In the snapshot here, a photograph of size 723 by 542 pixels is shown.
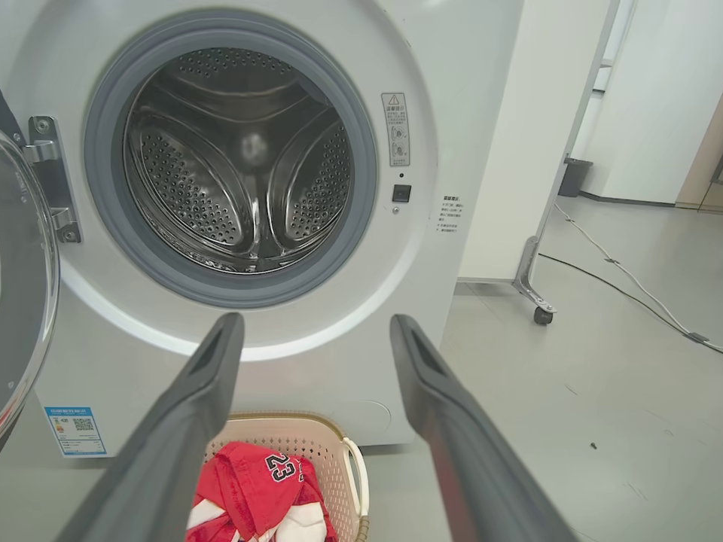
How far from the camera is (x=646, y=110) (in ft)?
10.007

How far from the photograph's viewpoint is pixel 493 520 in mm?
55

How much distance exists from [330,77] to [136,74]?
0.196 m

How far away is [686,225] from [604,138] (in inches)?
35.32

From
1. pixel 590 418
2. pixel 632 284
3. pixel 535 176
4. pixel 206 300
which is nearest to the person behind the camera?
pixel 206 300

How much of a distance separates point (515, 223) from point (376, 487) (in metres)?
0.909

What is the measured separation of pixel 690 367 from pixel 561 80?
2.870ft

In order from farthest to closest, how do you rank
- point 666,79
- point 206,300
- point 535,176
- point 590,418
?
point 666,79 > point 535,176 > point 590,418 > point 206,300

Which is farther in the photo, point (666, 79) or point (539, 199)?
point (666, 79)

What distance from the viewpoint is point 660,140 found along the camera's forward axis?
3170mm

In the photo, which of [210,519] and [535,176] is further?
[535,176]

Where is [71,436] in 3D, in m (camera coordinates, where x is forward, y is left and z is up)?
(0.487, 0.431, -0.247)

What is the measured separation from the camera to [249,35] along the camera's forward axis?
0.370 meters

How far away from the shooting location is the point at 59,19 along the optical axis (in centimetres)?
30.8

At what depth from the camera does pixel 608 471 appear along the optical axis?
0.702 m

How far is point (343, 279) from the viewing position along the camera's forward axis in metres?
0.485

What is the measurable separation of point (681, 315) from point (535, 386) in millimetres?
901

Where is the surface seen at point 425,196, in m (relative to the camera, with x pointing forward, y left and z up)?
(0.456, -0.075, 0.088)

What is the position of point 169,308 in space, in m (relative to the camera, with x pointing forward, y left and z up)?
(0.451, 0.248, -0.049)

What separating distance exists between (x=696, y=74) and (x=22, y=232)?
4187 mm

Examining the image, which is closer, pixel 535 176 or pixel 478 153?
pixel 478 153

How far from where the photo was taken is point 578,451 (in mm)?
744

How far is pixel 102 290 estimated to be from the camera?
1.364 ft
